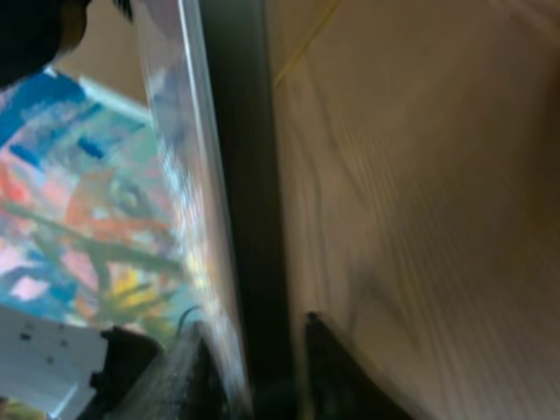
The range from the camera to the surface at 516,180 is 0.255 meters.
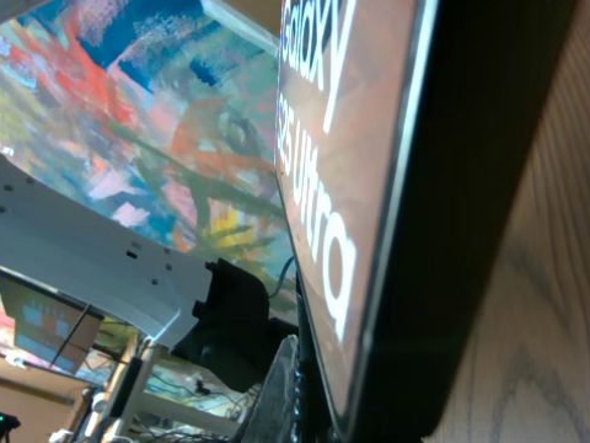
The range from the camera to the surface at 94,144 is 1.086 meters.
